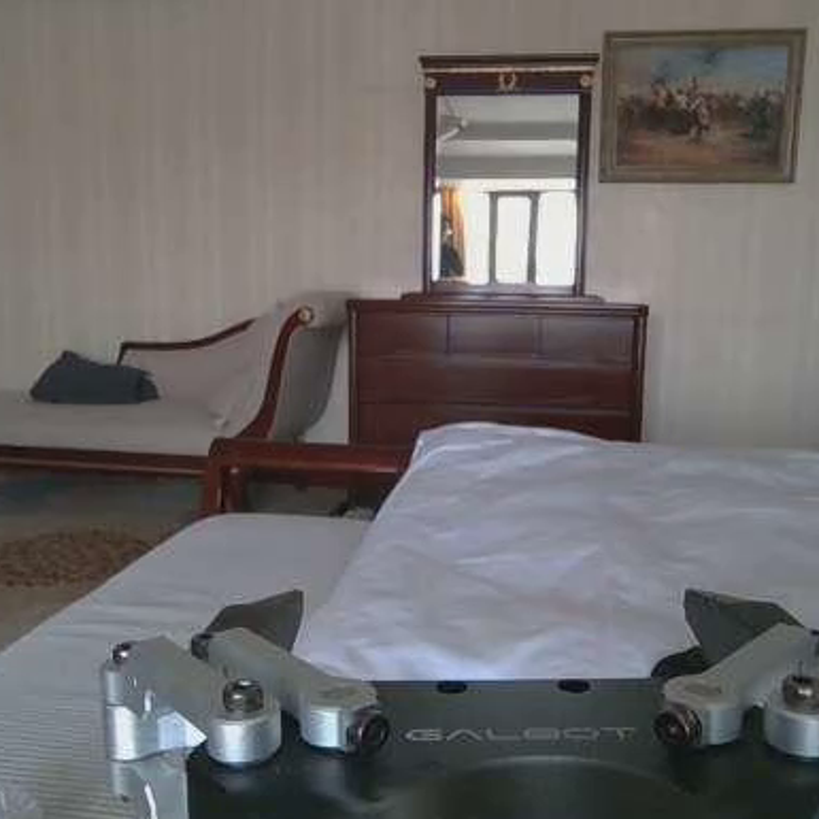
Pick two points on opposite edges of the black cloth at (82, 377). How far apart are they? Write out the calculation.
Actual size ~ 45.3 cm
Opposite edges: (39, 377), (149, 377)
Size in the image = 149 - 39 = 110 px
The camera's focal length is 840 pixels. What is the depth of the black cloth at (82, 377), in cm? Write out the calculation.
Distance = focal length * actual size / size in the image = 840 * 45.3 / 110 = 345.9 cm
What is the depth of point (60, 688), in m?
1.014
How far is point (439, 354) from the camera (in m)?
3.263
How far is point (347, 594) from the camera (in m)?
0.880
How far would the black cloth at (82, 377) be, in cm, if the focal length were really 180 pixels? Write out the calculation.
Distance = focal length * actual size / size in the image = 180 * 45.3 / 110 = 74.1 cm
